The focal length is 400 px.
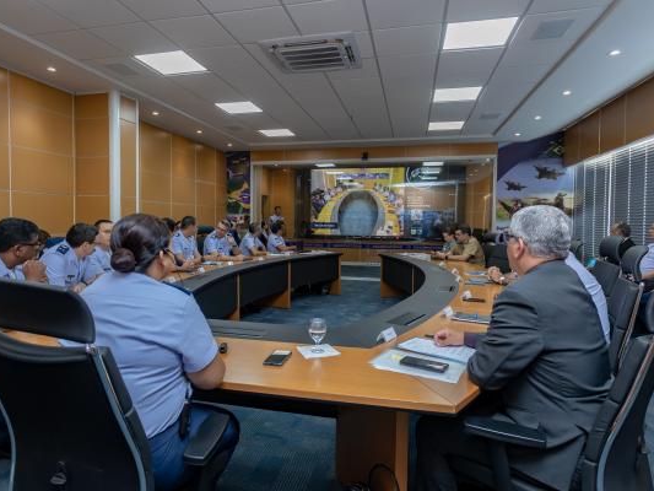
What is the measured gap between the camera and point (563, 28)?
3900mm

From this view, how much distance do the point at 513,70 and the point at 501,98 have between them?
1.17 m

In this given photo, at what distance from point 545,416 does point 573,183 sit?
898 centimetres

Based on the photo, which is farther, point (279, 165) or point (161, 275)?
point (279, 165)

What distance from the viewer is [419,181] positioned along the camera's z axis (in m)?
11.0

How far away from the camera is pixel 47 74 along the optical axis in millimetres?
4932

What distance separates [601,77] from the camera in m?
5.27

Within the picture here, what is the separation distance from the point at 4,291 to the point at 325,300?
5821 mm

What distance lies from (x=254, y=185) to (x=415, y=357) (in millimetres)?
9313

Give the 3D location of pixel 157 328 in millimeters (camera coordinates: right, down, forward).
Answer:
(-506, 247, 1185)

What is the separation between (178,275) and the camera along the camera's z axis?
13.1ft

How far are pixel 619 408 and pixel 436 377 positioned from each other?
0.56 m

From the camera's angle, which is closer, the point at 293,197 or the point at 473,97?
the point at 473,97

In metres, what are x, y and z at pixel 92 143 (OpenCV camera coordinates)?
(-3.37, -1.47, 5.68)

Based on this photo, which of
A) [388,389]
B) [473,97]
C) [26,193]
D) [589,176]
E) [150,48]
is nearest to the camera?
[388,389]

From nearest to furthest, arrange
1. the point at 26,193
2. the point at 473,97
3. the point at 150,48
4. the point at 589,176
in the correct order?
the point at 150,48
the point at 26,193
the point at 473,97
the point at 589,176

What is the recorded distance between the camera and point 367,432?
1.73 metres

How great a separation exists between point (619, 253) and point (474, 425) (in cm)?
281

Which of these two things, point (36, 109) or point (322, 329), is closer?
point (322, 329)

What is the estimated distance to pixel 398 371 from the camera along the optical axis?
1.56m

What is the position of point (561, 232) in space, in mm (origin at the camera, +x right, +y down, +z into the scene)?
(824, -45, 1438)

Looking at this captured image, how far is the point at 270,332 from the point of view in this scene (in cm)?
214

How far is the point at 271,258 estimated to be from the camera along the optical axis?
5.99m
